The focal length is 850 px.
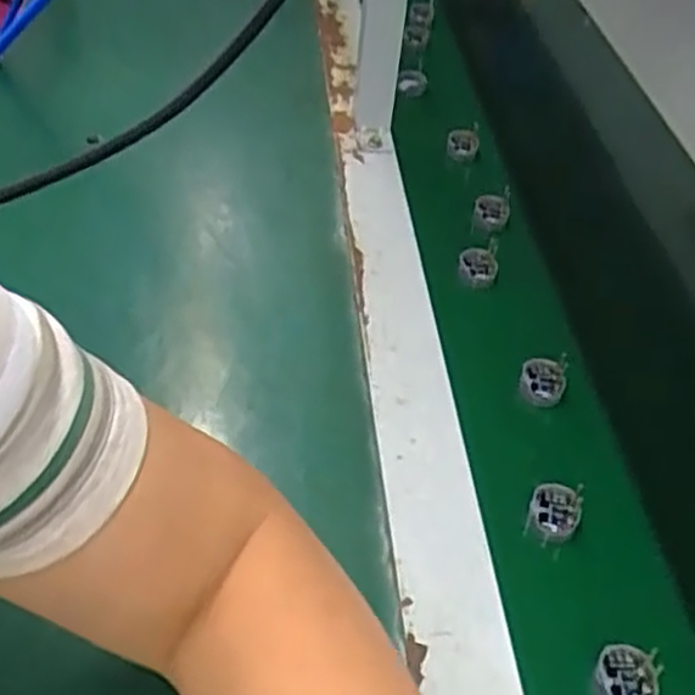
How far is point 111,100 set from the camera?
0.982 metres

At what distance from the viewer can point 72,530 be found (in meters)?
0.267

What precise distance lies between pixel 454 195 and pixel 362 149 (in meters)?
0.090

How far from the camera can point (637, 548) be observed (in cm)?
47.0

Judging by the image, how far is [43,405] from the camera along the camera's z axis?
0.853 ft

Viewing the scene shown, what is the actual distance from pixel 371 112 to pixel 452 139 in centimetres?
7.9

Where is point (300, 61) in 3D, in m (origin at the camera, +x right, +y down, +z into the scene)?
(-0.045, -0.269, 0.787)

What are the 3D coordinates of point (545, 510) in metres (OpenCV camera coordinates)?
(0.104, 0.086, 0.454)

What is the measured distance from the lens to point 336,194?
25.65 inches

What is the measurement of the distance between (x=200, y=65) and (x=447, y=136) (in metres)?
0.318

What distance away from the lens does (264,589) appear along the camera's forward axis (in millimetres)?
298

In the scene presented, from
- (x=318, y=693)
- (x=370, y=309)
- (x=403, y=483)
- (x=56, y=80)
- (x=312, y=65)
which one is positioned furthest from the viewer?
(x=56, y=80)

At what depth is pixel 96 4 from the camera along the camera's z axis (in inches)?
38.32

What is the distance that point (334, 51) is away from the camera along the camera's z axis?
0.829m

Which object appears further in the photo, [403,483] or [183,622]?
[403,483]

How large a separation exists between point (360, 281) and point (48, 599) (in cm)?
32.3

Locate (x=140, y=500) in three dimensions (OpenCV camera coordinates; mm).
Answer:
(-70, 51, 289)

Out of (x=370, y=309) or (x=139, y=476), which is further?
(x=370, y=309)

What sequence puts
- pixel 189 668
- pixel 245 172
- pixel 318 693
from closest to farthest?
pixel 318 693 → pixel 189 668 → pixel 245 172

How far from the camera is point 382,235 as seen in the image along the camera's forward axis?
0.620 metres

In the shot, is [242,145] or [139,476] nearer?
[139,476]

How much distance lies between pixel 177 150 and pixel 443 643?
0.443m

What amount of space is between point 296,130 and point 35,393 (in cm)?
48.3
